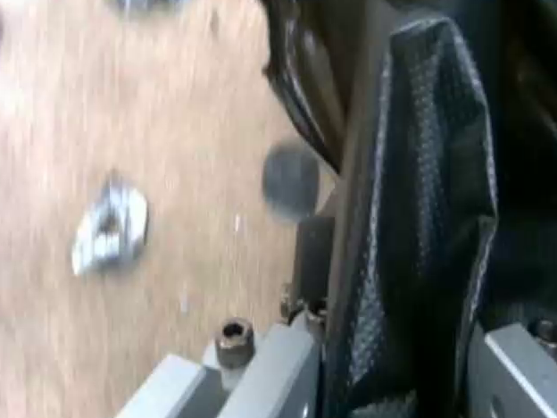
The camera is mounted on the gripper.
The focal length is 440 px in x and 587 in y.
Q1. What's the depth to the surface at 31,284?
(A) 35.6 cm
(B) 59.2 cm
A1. (A)

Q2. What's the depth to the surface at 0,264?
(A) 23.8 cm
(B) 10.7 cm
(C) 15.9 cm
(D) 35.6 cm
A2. (D)

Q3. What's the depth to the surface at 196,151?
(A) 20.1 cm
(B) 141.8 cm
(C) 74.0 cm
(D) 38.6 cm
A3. (D)

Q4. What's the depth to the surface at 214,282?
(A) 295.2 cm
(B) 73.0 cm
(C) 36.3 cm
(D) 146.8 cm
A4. (C)

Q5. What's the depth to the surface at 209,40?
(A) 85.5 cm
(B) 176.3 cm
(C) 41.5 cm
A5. (C)

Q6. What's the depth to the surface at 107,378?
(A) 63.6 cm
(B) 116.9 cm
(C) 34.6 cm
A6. (C)

